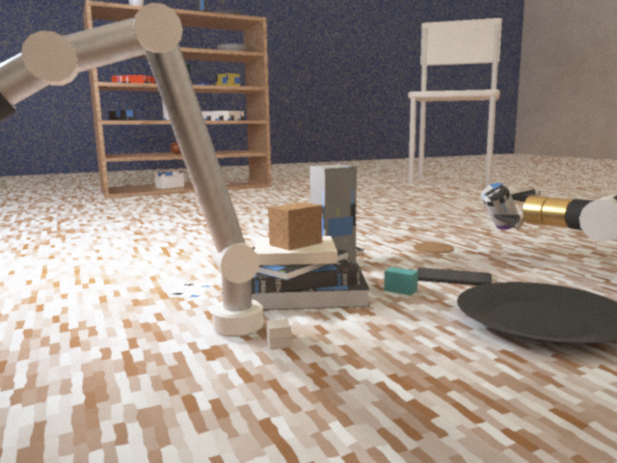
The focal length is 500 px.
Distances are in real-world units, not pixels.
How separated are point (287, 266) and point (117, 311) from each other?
0.975 feet

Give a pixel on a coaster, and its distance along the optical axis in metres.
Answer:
(434,247), 1.244 metres

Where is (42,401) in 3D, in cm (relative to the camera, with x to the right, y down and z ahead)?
(-30.1, 19.3, 58.8)

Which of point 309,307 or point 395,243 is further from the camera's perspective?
point 395,243

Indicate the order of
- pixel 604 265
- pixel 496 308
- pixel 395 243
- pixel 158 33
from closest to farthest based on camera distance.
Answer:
pixel 158 33 < pixel 496 308 < pixel 604 265 < pixel 395 243

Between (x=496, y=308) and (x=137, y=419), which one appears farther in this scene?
(x=496, y=308)

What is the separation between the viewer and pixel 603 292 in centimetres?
90.3

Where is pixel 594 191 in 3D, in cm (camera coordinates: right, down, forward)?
(129.5, -18.1, 222.6)

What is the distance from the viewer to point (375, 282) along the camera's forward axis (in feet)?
3.26

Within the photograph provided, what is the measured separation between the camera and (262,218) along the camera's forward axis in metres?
1.69

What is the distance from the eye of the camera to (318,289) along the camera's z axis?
33.74 inches

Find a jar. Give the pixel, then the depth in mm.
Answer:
(498, 203), 1100 mm

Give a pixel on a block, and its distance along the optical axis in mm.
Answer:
(400, 281), 916 mm

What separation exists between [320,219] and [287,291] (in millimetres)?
149

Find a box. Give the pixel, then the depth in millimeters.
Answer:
[295, 226], 873 millimeters

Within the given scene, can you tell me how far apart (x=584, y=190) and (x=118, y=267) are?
2048mm

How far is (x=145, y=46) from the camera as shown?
0.64 meters

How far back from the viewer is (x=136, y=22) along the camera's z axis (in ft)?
2.06

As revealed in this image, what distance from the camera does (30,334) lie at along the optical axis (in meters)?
0.78

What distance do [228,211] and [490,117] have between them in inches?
78.73

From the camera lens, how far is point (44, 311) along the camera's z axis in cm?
87.6
